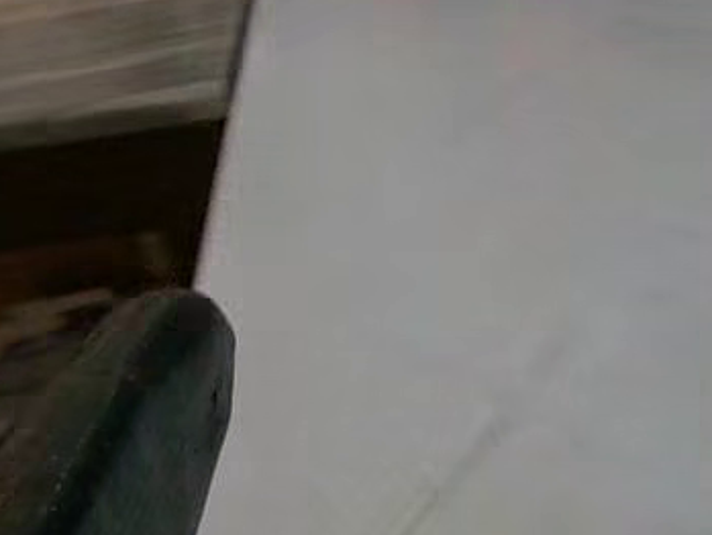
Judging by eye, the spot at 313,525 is 19.1 centimetres from the camera.
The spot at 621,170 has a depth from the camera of 32.1 centimetres.
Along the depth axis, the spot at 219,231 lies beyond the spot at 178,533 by 24.5 centimetres.
